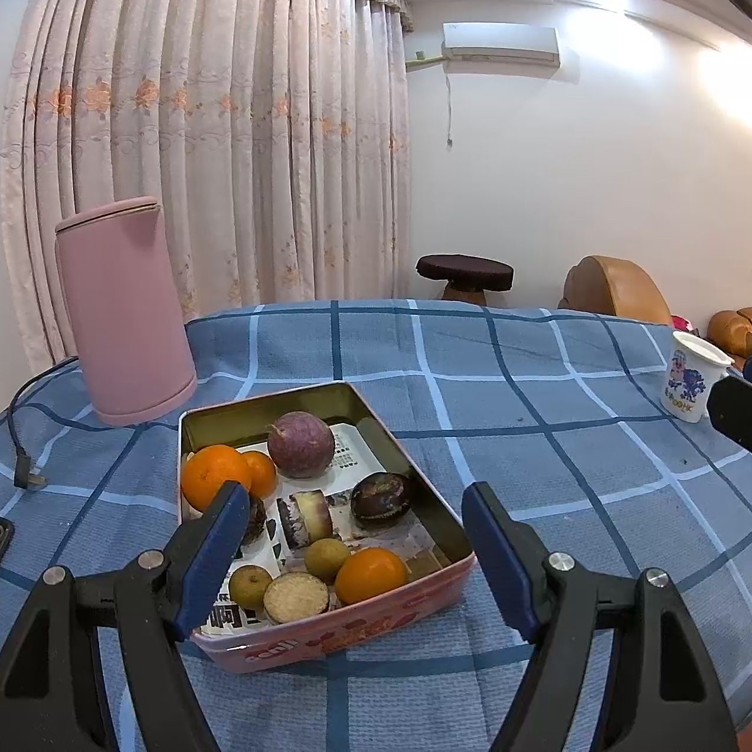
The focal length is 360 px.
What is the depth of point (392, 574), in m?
0.163
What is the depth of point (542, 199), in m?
2.018
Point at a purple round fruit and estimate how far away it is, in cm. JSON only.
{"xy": [301, 444], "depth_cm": 25.2}
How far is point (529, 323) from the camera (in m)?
0.468
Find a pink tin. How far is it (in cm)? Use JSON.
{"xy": [350, 634], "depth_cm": 15.1}
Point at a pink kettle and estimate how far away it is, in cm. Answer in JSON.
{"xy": [126, 310], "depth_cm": 29.8}
